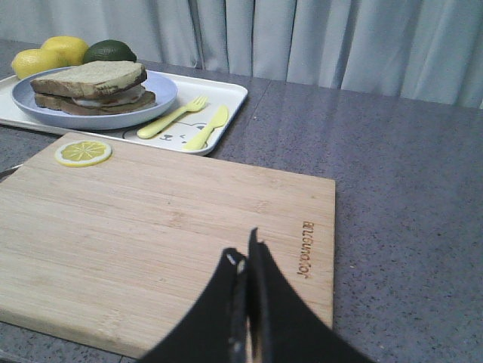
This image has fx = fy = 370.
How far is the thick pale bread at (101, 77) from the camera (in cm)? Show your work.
True span ≈ 14.0 cm
Opposite edges: (42, 93), (144, 67)
Span in pixels = √((144 − 42)² + (93 − 67)²) = 105 px
Depth = focal length × true span ÷ span in pixels = 370 × 14.0 ÷ 105 = 49.3 cm
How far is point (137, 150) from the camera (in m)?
0.44
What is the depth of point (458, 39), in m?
0.65
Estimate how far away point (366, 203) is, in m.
0.41
